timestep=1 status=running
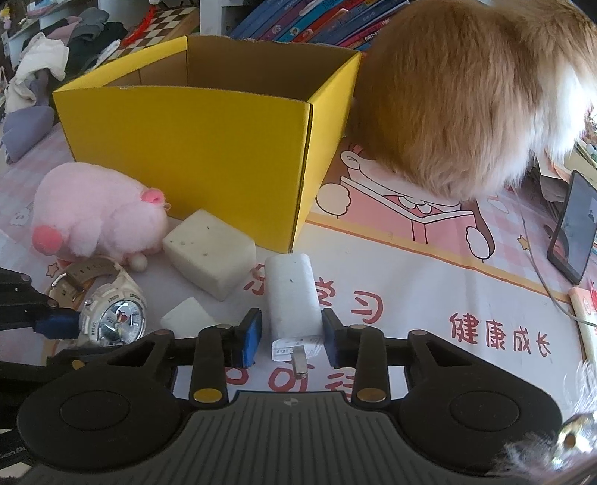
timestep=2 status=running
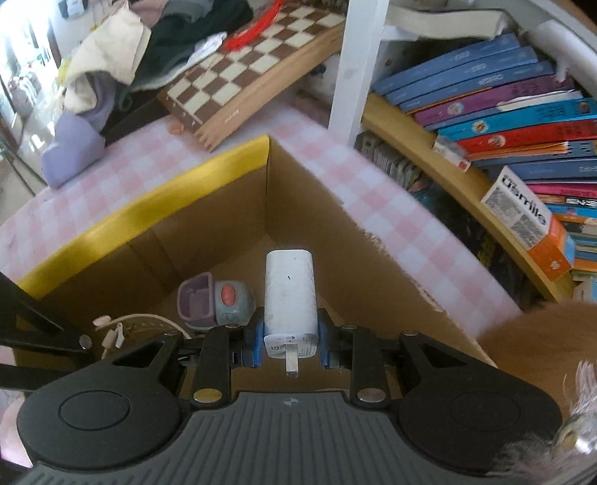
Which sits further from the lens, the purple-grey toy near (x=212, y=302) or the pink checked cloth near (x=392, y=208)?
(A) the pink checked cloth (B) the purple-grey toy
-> A
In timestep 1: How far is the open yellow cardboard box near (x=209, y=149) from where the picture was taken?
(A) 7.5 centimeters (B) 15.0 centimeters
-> B
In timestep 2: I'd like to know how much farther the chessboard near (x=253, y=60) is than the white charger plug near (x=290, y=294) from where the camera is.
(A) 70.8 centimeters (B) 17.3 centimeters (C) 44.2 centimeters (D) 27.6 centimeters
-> B
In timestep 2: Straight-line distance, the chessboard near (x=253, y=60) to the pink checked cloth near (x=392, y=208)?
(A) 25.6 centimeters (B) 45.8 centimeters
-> A
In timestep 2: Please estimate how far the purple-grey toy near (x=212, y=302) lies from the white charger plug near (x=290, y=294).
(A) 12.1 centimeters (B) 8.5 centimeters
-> B
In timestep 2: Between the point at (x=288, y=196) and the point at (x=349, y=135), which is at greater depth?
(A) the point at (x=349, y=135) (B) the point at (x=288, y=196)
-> A
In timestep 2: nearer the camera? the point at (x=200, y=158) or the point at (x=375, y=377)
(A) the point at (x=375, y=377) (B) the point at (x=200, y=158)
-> A
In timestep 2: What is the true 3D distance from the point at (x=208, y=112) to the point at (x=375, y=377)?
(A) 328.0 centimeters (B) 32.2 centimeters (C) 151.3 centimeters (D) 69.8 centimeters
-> B
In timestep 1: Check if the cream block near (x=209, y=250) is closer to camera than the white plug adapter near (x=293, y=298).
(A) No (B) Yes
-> A
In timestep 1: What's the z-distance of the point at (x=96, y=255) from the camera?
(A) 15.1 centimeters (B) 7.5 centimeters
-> A
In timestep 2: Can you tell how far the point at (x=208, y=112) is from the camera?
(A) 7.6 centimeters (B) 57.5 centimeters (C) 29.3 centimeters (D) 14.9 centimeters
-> C
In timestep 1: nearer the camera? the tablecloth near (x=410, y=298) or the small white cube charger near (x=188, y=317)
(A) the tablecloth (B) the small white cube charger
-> B
